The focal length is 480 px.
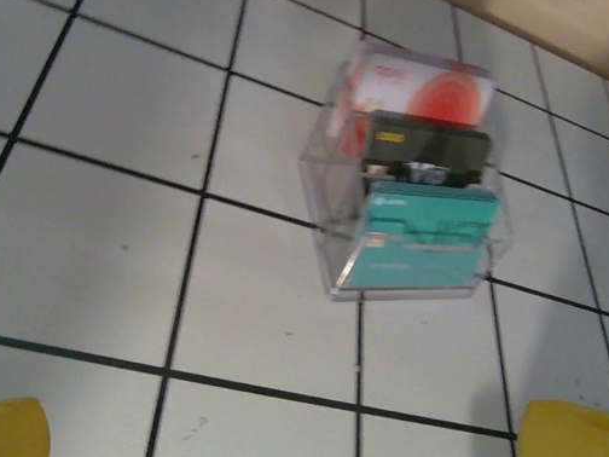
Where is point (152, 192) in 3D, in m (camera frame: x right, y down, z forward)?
(-0.081, -0.019, 0.251)

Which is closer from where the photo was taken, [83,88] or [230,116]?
[83,88]

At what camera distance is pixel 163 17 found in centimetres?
31.5

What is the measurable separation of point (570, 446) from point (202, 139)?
0.798 feet

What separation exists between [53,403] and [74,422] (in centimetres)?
1.2

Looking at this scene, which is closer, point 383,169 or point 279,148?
point 383,169

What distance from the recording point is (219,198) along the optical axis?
0.875ft

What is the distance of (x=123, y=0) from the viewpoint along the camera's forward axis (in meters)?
0.31

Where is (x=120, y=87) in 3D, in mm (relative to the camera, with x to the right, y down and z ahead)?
(-107, -82, 274)

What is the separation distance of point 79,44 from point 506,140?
33.3 centimetres

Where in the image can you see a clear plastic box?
(332,174)

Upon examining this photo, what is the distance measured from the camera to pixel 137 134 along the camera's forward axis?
0.865 feet

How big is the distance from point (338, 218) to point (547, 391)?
0.577 ft

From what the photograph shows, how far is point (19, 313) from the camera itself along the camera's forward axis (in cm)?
19.7

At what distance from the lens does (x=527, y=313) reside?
12.84 inches

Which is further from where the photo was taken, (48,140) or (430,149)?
(430,149)

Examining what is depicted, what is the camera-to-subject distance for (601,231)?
408 millimetres

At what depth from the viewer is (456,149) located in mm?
284
